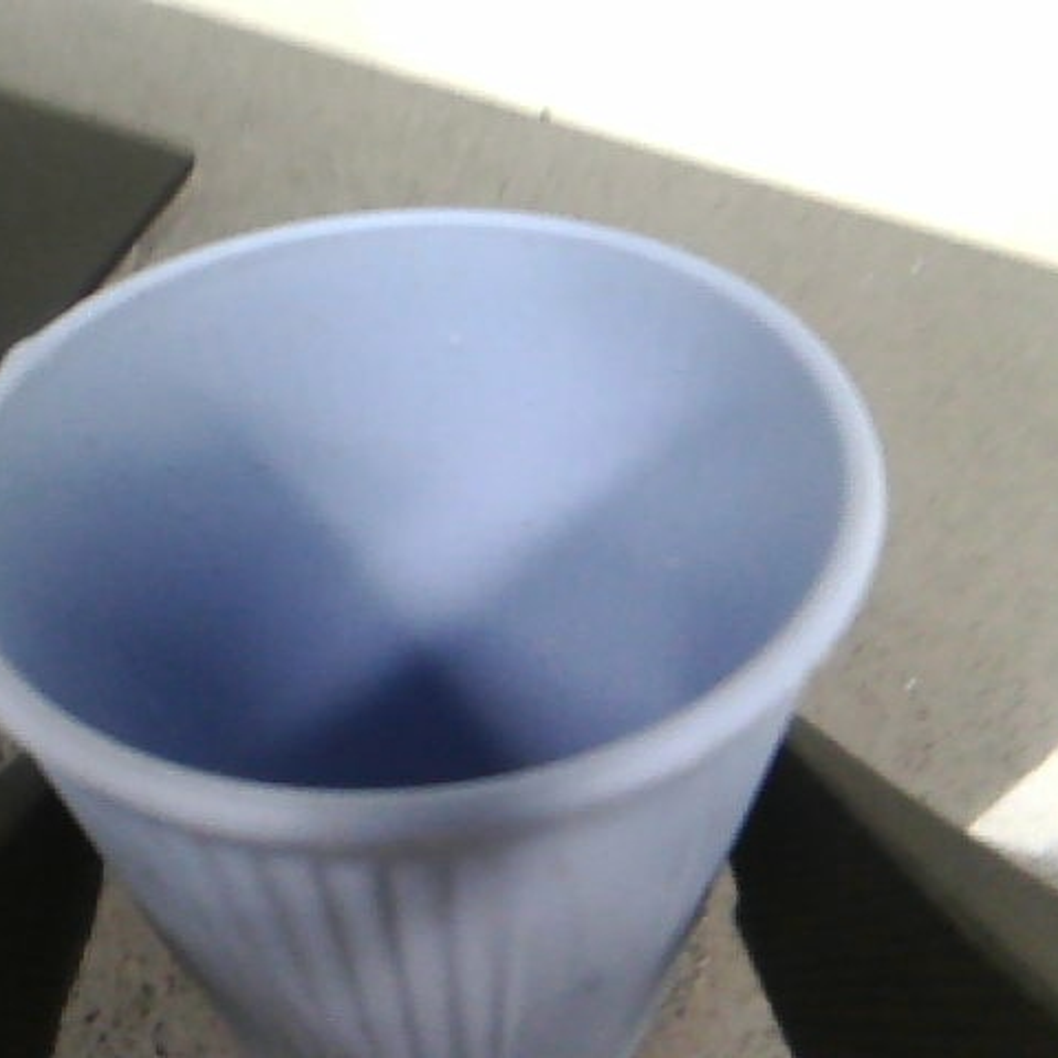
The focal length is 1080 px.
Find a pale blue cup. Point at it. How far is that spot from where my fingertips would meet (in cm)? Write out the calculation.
Where the fingertips would meet: at (429, 798), depth ≈ 11.7 cm
Pale blue cup: at (402, 563), depth ≈ 13.1 cm
Forward = object depth − fingertip depth = 13.1 − 11.7 = 1.4 cm
Right of the fingertips ≈ -0.3 cm
Down from the fingertips ≈ -2.5 cm
Straight-line distance = √(forward² + right² + down²) = √(1.4² + (-0.3)² + (-2.5)²) = 2.9 cm
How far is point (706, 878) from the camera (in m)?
0.084
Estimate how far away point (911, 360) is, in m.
0.367
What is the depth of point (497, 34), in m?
0.411
